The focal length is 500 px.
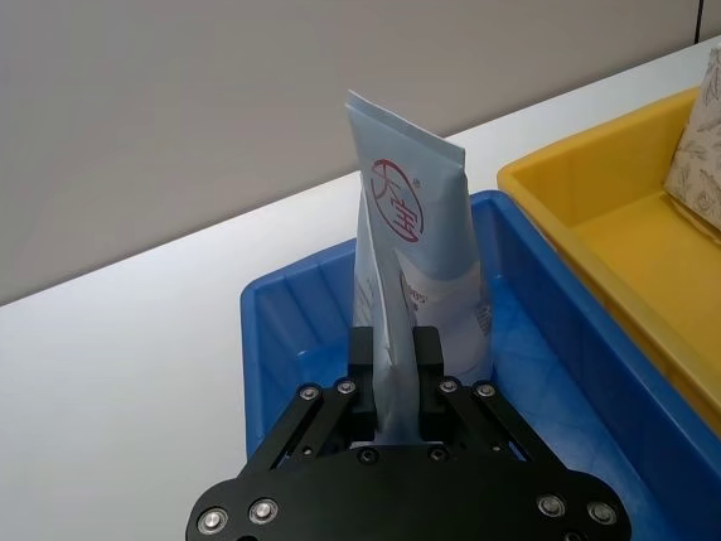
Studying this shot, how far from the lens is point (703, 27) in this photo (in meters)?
0.534

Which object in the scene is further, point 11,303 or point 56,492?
point 11,303

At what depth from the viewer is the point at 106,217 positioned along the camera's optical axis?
489 mm

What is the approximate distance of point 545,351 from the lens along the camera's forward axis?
0.302m

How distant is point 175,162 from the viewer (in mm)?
475

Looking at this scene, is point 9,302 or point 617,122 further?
point 9,302

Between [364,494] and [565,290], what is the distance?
178 millimetres

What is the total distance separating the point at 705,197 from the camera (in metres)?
0.325

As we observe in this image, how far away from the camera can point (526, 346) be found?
309mm

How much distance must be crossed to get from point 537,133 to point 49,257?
0.495 meters

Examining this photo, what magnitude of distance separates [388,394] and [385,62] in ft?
1.283

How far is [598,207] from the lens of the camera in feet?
1.194

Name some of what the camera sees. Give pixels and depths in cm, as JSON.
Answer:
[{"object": "blue bin", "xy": [276, 342], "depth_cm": 32.2}]

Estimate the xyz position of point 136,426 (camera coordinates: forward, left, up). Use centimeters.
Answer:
(34.2, 15.4, -10.8)

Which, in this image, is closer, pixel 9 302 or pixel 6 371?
pixel 6 371

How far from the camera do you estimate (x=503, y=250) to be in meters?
0.328

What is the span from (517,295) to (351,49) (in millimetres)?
275

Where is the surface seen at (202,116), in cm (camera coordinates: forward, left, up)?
(45.7, 14.4, 14.0)
